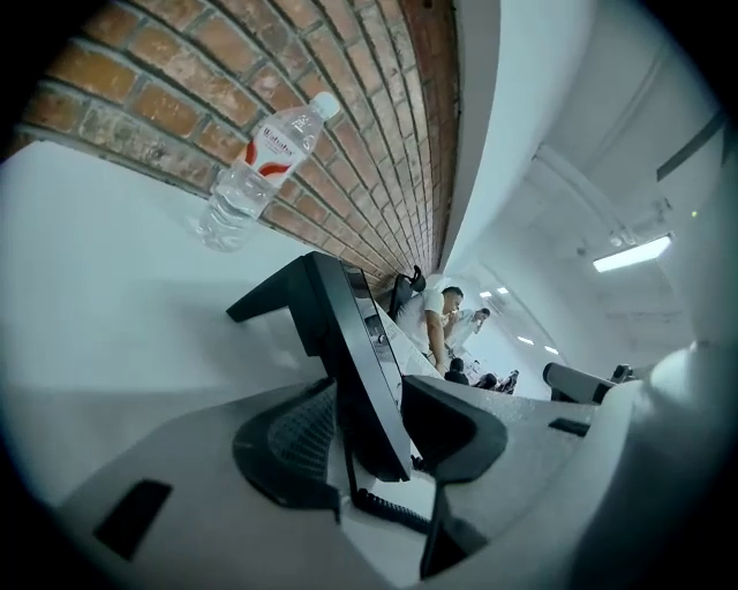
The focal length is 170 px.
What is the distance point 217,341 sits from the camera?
4.25 inches

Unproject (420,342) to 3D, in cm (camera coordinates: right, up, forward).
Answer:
(34.9, -34.8, 118.2)

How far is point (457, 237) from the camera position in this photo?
1317mm

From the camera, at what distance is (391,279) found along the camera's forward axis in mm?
1447

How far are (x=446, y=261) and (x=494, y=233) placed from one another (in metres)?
1.40

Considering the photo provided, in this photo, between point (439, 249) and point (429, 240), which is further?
point (439, 249)

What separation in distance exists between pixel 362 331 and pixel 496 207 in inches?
93.94

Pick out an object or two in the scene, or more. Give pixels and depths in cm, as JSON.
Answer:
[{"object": "handset", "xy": [375, 421], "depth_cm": 10.6}]

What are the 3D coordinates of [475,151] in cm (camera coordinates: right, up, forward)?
(39.6, 53.9, 49.0)

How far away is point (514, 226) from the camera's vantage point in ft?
7.68

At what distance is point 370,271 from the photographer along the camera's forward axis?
1.01 m

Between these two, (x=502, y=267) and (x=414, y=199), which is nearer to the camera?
(x=414, y=199)

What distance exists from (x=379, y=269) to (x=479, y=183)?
728mm

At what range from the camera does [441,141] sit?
49.4 cm

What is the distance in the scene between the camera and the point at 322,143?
0.29 m

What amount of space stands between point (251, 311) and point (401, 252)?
3.592 feet

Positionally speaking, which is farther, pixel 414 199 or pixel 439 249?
pixel 439 249

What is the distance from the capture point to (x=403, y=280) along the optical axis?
4.305 feet
